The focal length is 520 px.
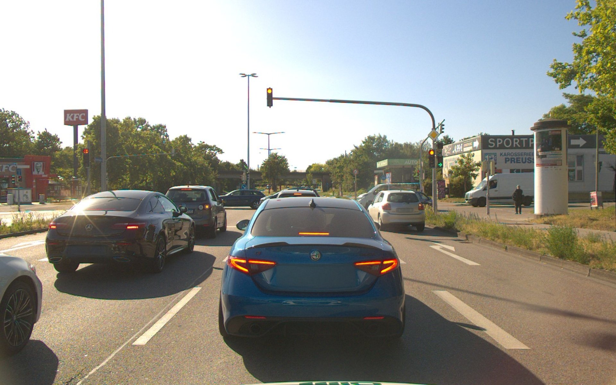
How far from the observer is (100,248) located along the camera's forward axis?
8.45 meters

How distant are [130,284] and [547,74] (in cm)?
2379

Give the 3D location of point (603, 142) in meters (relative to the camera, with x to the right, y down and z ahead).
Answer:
(9.39, -1.44, 16.73)

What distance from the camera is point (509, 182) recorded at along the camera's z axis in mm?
42064

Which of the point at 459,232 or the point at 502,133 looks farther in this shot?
the point at 502,133

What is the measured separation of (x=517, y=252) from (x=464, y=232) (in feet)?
14.7

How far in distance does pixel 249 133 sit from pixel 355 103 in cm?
3779

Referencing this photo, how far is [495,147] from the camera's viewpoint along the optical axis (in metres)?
55.5

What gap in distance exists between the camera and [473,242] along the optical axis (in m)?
16.0

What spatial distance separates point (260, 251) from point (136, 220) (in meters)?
4.64

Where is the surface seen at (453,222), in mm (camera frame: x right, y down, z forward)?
(5356, 1183, 19691)

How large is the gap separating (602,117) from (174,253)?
1496 centimetres

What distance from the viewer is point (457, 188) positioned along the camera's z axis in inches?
2159

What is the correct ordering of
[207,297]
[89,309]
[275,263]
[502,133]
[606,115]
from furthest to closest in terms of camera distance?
[502,133] → [606,115] → [207,297] → [89,309] → [275,263]

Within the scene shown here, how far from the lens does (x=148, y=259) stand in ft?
28.9

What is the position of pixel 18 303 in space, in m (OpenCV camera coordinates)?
(-2.66, 0.99, 4.68)

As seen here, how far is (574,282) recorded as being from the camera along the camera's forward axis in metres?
9.03

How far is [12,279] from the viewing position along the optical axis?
4630mm

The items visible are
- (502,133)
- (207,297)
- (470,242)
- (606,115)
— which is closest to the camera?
(207,297)

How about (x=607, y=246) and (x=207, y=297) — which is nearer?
(x=207, y=297)

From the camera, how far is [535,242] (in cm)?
1334

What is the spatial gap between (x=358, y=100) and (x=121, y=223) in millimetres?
17591
